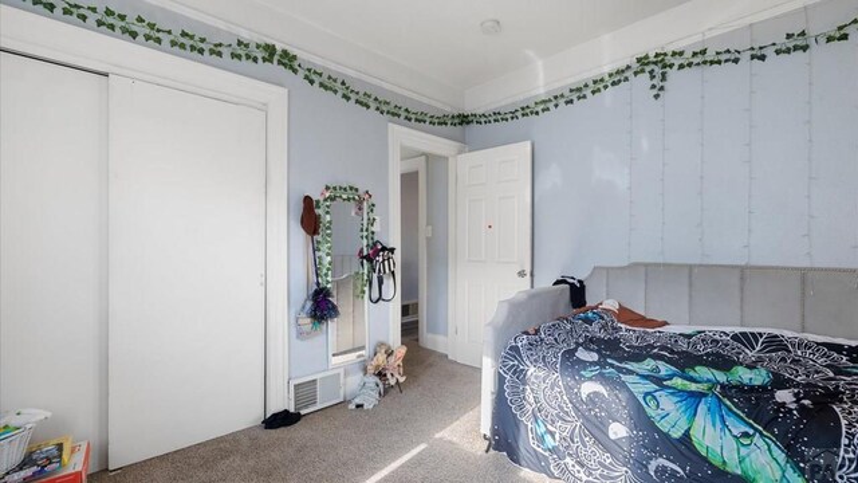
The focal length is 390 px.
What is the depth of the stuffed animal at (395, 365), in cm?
298.8
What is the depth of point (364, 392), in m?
2.760
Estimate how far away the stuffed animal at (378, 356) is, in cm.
294.1
